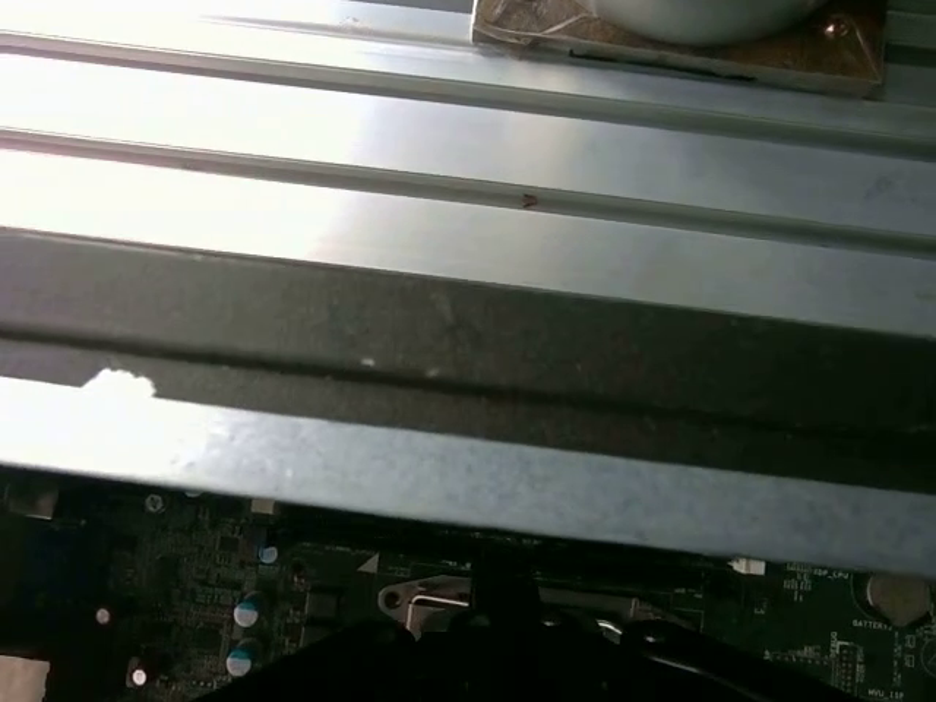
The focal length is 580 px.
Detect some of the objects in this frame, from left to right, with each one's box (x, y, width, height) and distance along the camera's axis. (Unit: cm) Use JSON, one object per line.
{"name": "green circuit board", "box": [94, 488, 842, 214], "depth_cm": 18.9}
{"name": "white round object", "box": [225, 648, 28, 29], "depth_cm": 17.8}
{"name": "white round object", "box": [233, 600, 26, 29], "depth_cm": 17.9}
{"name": "white round object", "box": [259, 546, 19, 19], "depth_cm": 18.1}

